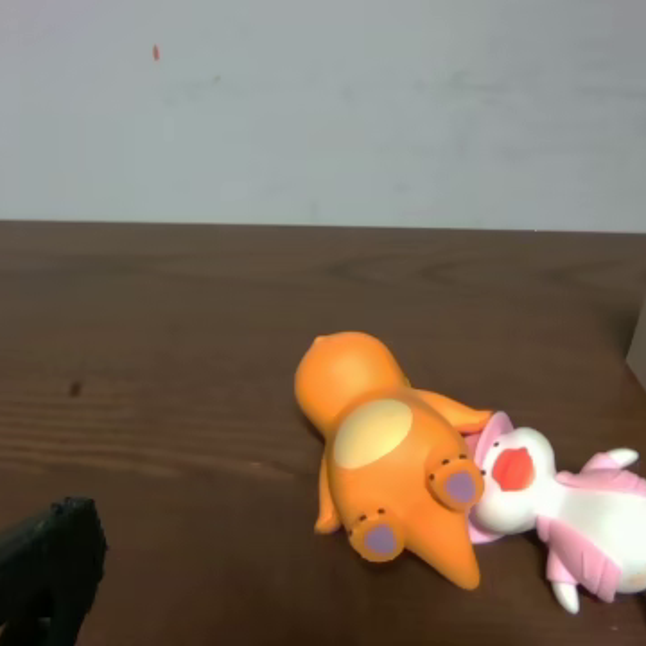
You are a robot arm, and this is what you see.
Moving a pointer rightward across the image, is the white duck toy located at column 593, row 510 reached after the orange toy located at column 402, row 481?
yes
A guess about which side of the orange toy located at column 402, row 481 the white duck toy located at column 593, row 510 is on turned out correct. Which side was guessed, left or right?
right
